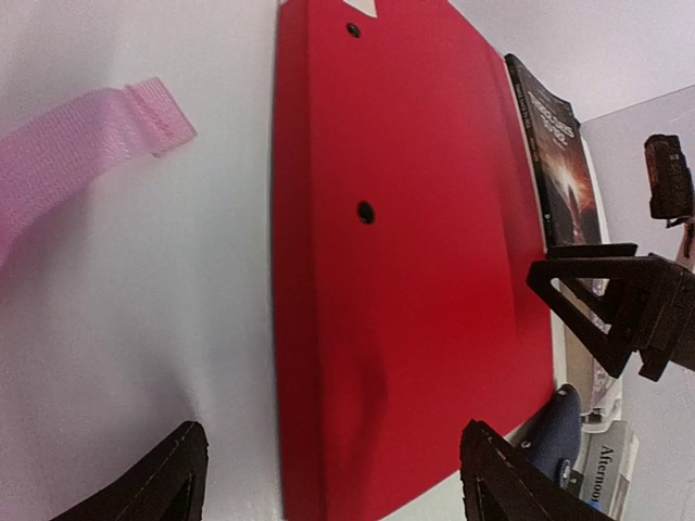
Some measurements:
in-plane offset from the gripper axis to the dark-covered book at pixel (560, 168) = 22.7cm to the right and 2.6cm up
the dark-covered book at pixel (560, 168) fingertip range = 35.4cm
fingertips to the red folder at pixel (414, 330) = 5.8cm
